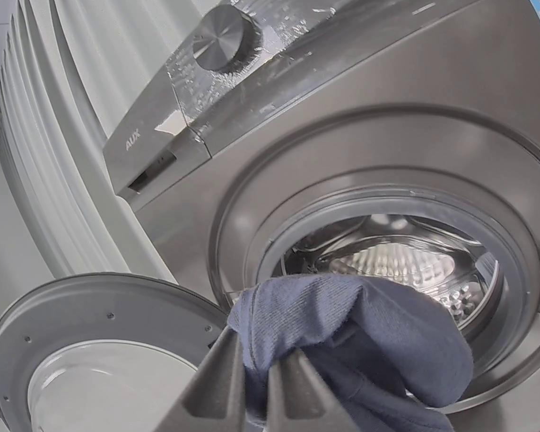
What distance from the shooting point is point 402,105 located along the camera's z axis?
0.518 feet

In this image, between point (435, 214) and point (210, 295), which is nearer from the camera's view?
point (435, 214)

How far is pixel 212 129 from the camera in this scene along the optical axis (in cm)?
22.7

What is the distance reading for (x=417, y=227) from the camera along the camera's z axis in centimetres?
47.0

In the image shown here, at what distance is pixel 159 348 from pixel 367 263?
0.473 m

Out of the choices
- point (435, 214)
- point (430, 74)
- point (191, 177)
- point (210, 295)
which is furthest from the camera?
point (210, 295)

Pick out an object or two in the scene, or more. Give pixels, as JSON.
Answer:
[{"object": "bunched blue fabric", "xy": [364, 332]}]

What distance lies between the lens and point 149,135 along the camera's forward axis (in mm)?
263

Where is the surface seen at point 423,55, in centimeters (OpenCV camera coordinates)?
(10.9, -10.8, 13.3)

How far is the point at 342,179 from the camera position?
21.2 centimetres

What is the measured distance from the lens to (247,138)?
21.9 cm

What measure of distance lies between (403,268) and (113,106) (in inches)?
49.35

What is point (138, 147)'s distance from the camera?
281 mm

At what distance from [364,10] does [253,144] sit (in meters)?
0.144

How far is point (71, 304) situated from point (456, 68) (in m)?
0.447

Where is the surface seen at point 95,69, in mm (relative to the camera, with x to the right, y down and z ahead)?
(-829, -689, 875)

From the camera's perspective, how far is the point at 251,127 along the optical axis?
0.212 metres
